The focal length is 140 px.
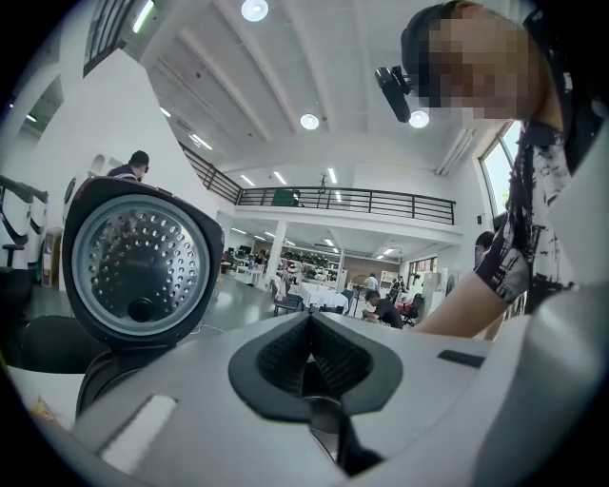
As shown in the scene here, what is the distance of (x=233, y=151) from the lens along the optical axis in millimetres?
6426

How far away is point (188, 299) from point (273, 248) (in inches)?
173.66

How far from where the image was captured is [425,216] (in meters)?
3.525

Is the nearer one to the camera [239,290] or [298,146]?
[239,290]

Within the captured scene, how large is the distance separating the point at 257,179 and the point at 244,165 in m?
1.883

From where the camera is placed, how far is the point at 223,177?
484.6cm

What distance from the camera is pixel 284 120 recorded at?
15.573 feet

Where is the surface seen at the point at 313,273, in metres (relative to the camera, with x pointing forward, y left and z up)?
(4.195, -0.220, -0.944)

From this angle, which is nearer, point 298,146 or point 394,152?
point 394,152

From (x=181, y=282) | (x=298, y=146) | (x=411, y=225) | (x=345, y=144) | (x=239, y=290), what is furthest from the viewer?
(x=298, y=146)

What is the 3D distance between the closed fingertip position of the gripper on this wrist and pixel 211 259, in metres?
0.232

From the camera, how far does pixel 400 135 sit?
12.621ft

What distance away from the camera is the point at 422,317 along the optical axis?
3.512m

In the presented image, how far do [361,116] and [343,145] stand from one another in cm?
122.8

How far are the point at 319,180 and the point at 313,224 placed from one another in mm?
3983

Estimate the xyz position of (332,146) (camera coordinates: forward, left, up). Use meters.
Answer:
(4.861, -1.011, 3.679)

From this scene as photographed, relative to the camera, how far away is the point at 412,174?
384.4 cm

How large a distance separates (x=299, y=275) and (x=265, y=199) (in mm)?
3321

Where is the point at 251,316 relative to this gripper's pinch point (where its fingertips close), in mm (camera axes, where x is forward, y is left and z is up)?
(2242, 999, -1307)

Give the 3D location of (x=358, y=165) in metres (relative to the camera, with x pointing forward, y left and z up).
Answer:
(4.531, -1.824, 2.663)

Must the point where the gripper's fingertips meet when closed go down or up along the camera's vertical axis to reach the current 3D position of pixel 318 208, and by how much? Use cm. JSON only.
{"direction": "up", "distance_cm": 104.4}

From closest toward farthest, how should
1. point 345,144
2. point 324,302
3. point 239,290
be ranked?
1. point 324,302
2. point 239,290
3. point 345,144

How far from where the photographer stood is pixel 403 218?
11.163 ft

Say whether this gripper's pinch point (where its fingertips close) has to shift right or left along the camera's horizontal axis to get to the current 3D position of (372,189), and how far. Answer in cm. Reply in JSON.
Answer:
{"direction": "right", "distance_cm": 210.7}

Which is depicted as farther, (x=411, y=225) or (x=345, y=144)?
(x=345, y=144)

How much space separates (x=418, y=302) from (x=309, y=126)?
255.79 inches

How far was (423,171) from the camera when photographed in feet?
12.189
